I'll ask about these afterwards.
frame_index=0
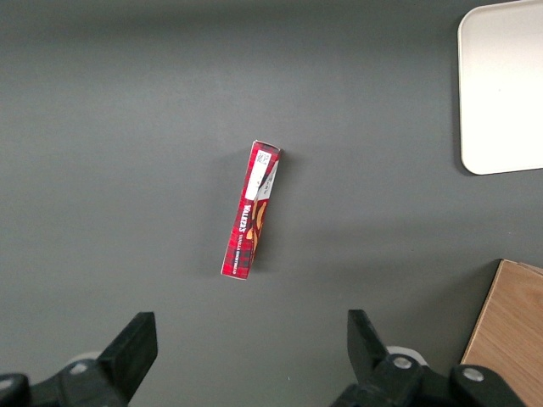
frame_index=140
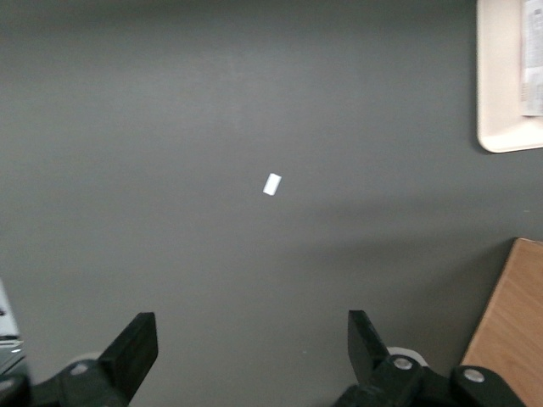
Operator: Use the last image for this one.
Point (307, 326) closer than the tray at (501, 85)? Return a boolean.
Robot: False
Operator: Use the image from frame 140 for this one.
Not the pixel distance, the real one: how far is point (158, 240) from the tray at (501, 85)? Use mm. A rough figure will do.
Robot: 655 mm
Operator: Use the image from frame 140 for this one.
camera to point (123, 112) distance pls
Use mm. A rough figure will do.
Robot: 590 mm
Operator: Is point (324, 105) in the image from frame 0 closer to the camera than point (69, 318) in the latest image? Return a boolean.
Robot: True
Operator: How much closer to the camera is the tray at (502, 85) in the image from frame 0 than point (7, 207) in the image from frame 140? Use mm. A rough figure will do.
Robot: 113 mm
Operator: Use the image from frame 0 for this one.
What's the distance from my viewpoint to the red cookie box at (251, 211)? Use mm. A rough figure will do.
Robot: 501 mm
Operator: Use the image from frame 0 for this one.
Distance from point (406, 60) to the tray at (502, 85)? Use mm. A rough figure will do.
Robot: 163 mm
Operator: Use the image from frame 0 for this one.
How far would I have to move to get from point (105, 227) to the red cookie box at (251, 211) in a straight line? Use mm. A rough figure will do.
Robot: 298 mm
